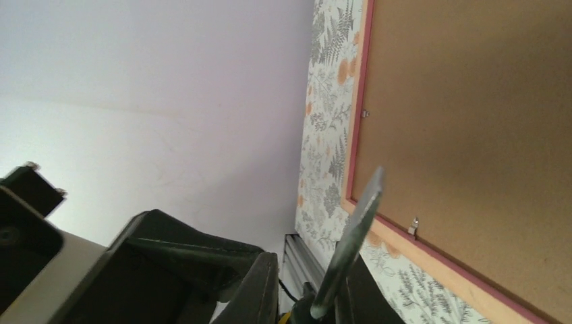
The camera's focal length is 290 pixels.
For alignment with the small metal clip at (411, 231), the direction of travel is right.
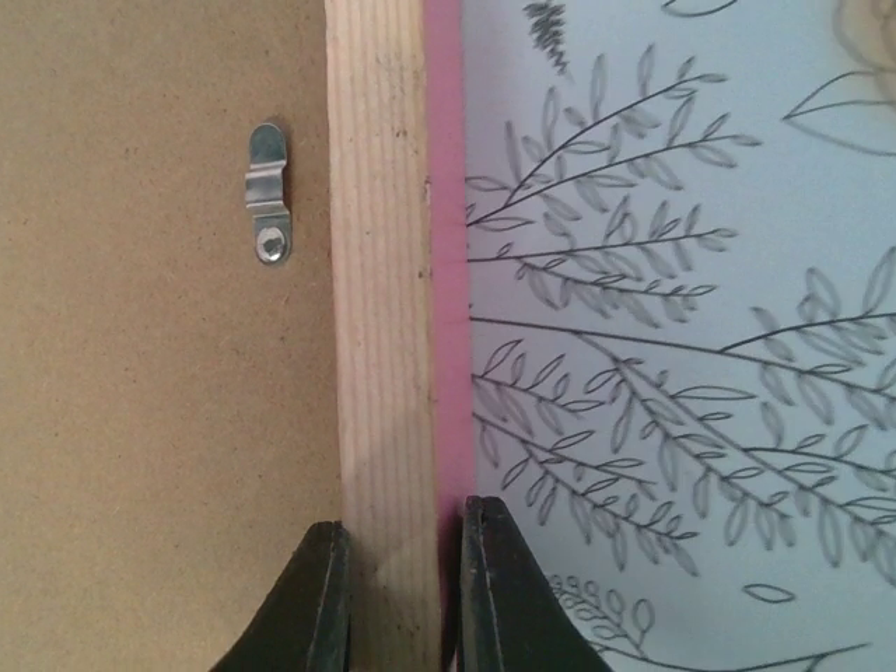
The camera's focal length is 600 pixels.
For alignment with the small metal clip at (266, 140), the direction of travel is left.
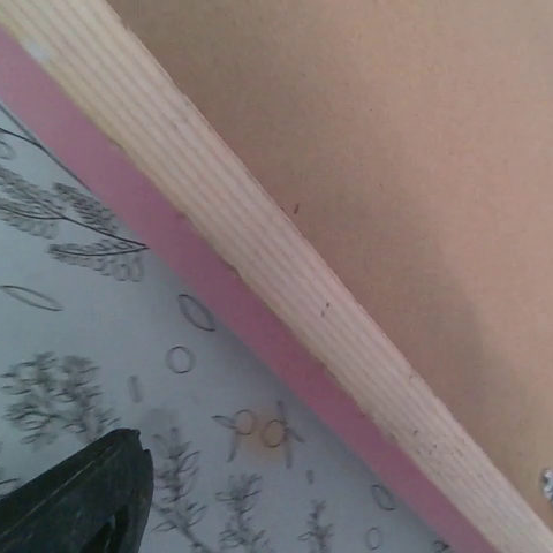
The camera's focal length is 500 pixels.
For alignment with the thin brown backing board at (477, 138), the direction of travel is right.
